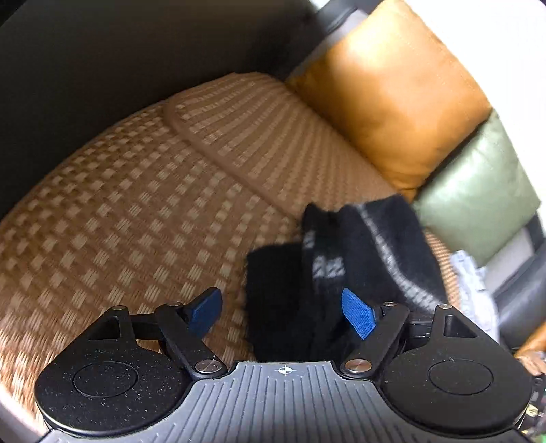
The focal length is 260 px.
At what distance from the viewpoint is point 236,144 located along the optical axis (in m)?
0.260

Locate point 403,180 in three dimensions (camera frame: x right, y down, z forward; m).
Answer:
(0.303, -0.133, 0.562)

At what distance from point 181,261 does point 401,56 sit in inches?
22.97

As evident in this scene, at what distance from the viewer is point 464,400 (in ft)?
0.127

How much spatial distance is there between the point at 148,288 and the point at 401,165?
1.883 feet

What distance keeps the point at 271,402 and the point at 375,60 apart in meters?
0.604

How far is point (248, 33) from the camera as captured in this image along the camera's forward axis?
1.132 feet

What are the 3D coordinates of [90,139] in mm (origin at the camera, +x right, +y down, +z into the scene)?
(-164, -84, 168)

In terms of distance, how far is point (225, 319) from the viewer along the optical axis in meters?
0.159

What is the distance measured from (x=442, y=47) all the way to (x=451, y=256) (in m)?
0.544

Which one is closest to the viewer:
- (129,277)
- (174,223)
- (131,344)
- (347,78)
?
(131,344)

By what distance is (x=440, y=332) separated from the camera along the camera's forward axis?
0.069 m

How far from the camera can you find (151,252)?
15.1cm

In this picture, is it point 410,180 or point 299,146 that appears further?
point 410,180

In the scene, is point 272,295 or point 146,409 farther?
point 272,295

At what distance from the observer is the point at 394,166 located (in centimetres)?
54.3

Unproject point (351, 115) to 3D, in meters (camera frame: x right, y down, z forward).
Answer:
(0.160, -0.264, 0.508)

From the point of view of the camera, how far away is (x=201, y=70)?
0.299m

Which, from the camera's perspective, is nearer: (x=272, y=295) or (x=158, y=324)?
(x=158, y=324)

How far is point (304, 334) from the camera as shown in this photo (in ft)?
0.517

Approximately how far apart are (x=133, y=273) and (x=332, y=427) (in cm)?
13.9

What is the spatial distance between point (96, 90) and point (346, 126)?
19.64 inches

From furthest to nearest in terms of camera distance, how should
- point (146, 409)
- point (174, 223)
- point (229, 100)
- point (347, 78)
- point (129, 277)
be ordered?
point (347, 78) → point (229, 100) → point (174, 223) → point (129, 277) → point (146, 409)
